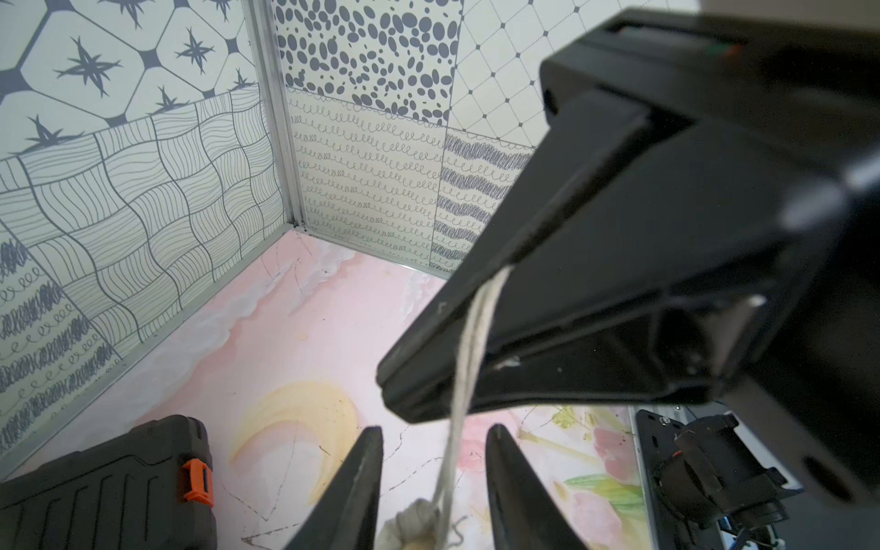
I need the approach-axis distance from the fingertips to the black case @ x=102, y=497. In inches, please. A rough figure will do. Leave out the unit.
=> 4
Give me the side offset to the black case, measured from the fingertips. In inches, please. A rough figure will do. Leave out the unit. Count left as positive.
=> 12
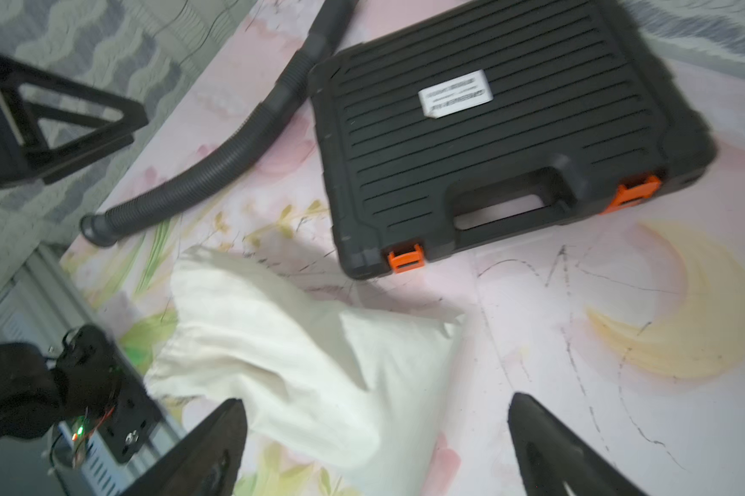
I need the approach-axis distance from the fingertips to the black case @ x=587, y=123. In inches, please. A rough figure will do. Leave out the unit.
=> 9
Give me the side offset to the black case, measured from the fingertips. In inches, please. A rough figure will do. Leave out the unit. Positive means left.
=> -8
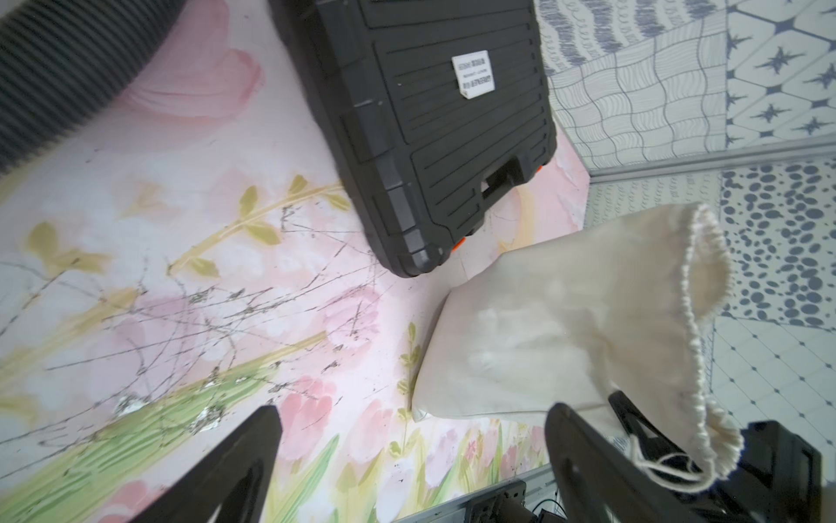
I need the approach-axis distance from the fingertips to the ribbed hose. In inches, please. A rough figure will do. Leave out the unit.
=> 5
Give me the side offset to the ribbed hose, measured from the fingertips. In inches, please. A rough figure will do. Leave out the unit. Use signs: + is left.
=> 7
